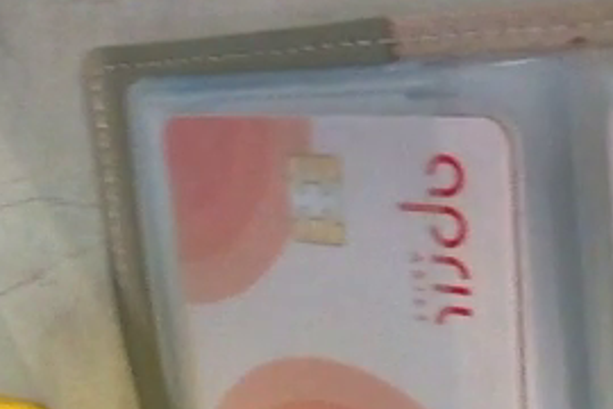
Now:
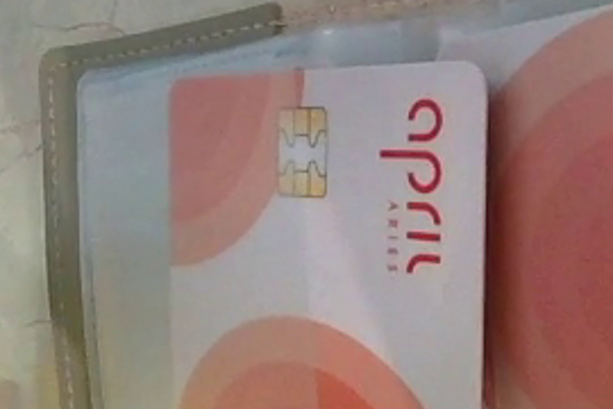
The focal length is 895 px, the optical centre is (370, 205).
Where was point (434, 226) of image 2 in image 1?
moved
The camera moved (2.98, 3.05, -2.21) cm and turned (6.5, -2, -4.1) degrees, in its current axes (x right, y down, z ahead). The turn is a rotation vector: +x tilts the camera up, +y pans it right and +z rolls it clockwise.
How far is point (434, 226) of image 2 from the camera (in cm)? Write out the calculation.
In image 1: it moved, so can't triangulate
Depth by eye ≈ 9.9 cm
